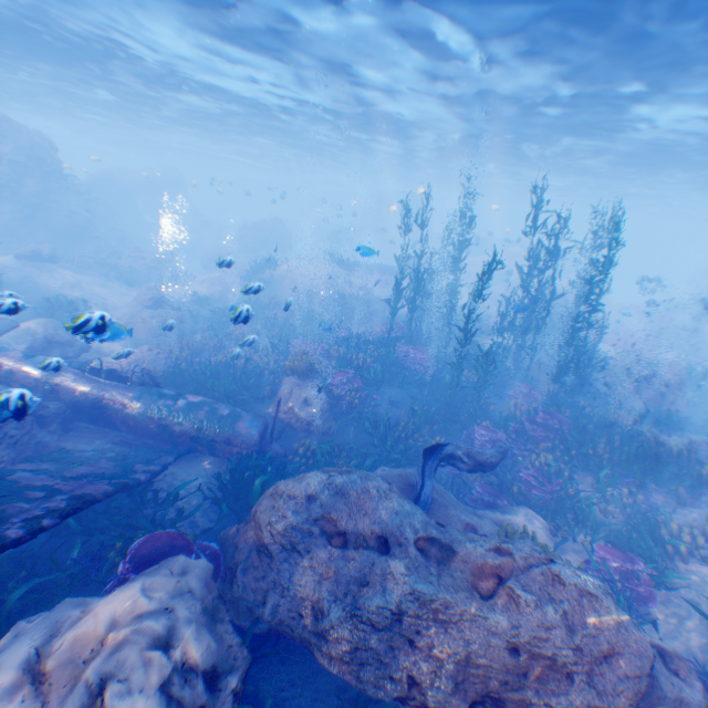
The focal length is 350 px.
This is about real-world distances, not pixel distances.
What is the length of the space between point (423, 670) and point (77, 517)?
260 inches

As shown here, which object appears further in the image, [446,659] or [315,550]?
[315,550]

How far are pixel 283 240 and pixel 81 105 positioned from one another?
1946 cm

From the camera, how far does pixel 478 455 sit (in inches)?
299

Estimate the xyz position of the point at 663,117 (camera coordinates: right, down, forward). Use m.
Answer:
(14.88, -11.36, 17.03)

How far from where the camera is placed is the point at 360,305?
24484mm

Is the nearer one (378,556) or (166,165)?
(378,556)

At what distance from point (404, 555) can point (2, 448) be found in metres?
8.33

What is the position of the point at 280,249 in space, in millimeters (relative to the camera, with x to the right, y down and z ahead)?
(-8040, -11425, 38688)

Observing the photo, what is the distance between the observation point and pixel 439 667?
4473mm

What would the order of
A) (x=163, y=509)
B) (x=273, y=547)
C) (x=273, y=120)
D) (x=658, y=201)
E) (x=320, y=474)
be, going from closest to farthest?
(x=273, y=547)
(x=320, y=474)
(x=163, y=509)
(x=273, y=120)
(x=658, y=201)

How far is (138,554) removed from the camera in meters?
5.64

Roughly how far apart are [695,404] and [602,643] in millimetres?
17912

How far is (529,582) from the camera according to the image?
4.75 m

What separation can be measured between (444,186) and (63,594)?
5563 centimetres

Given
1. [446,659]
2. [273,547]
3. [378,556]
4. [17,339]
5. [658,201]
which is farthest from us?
[658,201]

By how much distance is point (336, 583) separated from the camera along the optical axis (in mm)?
5281

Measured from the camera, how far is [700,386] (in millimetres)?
18234

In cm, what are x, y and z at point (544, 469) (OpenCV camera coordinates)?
(524, 318, 973)

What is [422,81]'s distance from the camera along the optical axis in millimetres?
16328

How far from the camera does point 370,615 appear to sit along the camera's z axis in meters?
4.84

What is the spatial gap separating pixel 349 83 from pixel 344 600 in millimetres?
21146

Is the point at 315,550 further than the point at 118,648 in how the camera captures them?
Yes
